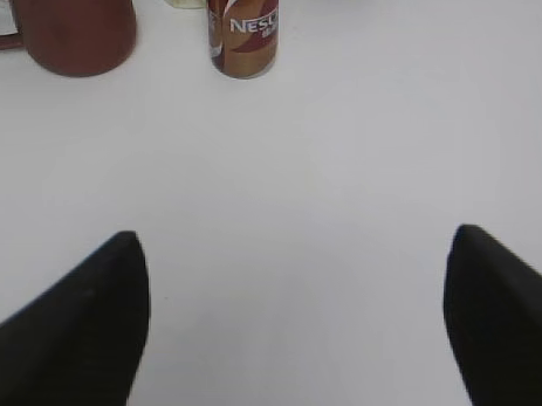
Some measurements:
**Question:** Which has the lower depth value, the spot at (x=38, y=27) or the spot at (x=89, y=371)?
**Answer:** spot at (x=89, y=371)

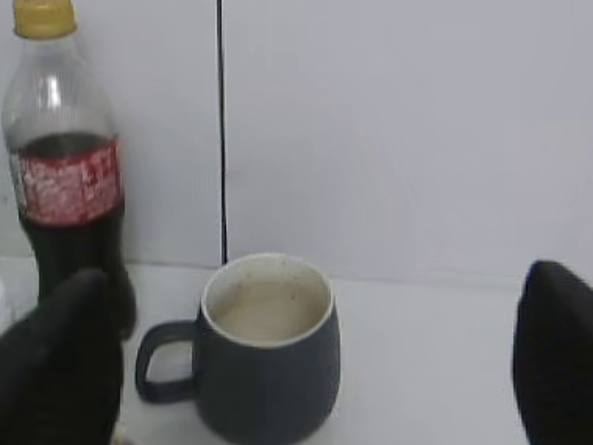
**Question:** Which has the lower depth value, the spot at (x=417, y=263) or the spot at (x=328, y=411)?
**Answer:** spot at (x=328, y=411)

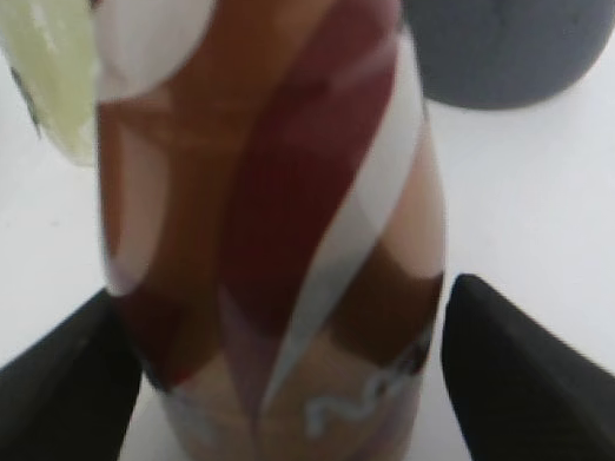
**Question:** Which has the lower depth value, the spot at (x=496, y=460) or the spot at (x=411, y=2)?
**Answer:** spot at (x=496, y=460)

